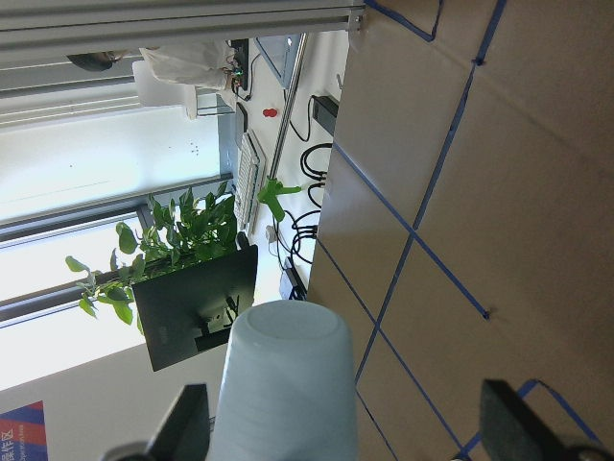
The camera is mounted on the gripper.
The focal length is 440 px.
distance camera point column 447, row 239
[millimetres]
580 millimetres, roughly.

Is it more than 2300 millimetres from the camera to point column 195, row 267?
no

So how far away from us is point column 166, row 280 in this picture? [millimetres]
I'd estimate 1056 millimetres.

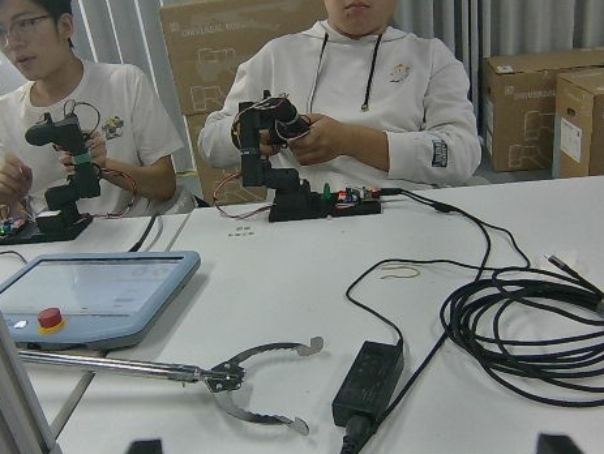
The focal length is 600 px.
distance camera point column 466, row 309
[millimetres]
736 millimetres, roughly.

Is it more than 2000 millimetres from the camera to point column 133, row 277?
no

So how far away from us is point column 107, row 239 in this picture? [millimetres]
I'd estimate 1064 millimetres.

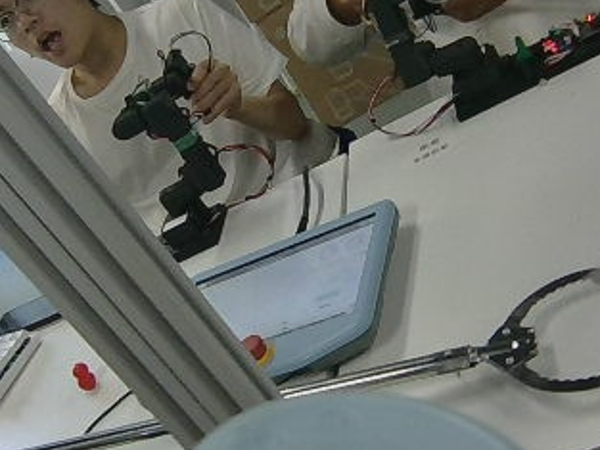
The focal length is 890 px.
distance camera point column 188, row 41
[millimetres]
1497 millimetres, roughly.

Is it more than 2000 millimetres from the camera to point column 480, row 110?
no

So how far away from us is point column 305, row 276 in this picture? [millimetres]
I'd estimate 950 millimetres.

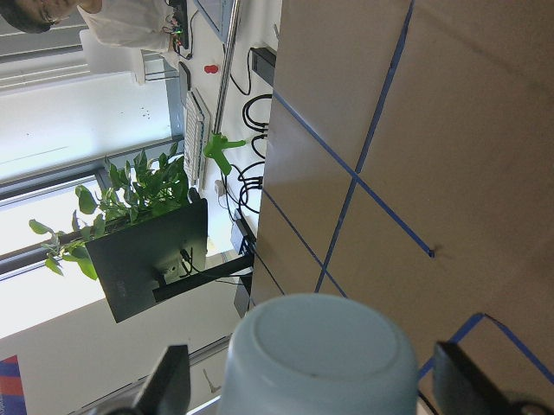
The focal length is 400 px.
distance camera point column 220, row 48
[millimetres]
1000 millimetres, roughly.

Is it more than 300 millimetres from the camera to point column 305, row 63?
yes

So how far away from us is point column 27, row 132 in this picture? [millimetres]
I'd estimate 3281 millimetres.

